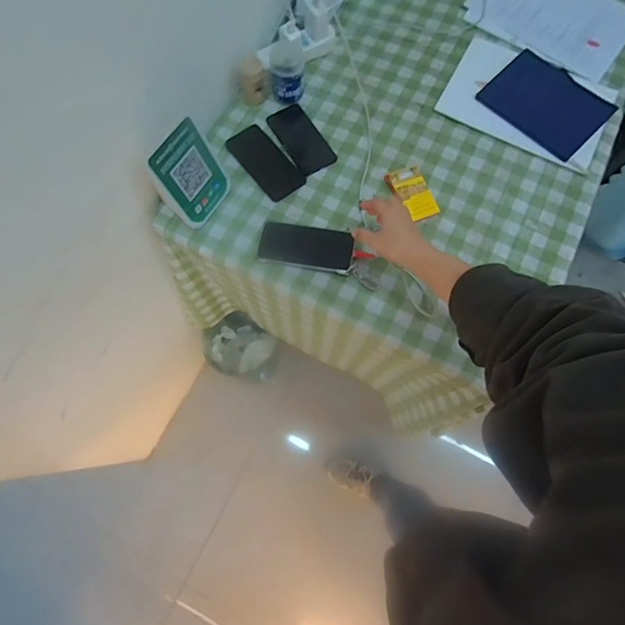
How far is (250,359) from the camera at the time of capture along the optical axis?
3.684 feet

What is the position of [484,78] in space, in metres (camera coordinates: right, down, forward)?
(0.327, -0.447, 0.799)

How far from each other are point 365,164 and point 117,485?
1201mm

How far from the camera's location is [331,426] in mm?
1561

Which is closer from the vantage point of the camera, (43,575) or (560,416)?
(560,416)

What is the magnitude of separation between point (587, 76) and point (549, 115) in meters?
0.13

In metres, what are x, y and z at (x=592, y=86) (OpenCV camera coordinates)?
(0.525, -0.425, 0.794)

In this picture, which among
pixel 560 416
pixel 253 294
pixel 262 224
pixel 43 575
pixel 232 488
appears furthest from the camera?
pixel 232 488

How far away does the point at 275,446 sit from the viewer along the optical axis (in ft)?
5.04

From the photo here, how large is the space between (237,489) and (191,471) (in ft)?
0.58

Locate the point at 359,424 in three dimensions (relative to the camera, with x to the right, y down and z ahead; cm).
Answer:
(17.6, 42.3, 153.6)

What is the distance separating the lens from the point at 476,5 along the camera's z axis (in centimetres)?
85.9

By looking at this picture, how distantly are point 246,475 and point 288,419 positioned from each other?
0.25 metres

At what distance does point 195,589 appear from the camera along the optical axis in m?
1.21

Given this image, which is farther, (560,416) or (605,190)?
(605,190)

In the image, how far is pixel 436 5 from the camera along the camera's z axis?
2.839ft

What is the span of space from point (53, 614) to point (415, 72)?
165.5cm

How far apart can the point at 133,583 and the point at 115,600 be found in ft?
0.19

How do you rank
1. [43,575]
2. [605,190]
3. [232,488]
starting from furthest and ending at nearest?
[232,488] → [43,575] → [605,190]

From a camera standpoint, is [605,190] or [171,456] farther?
[171,456]

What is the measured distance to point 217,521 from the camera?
4.448ft

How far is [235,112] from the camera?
0.78 meters

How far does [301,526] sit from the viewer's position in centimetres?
144.2
